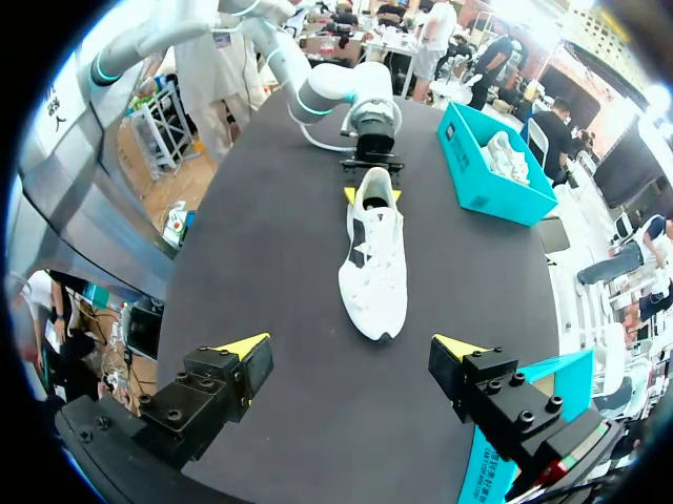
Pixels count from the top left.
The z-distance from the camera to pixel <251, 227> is 42.1 cm.
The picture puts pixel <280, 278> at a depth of 38.6 cm.
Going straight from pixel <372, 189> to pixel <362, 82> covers 26.9 cm.
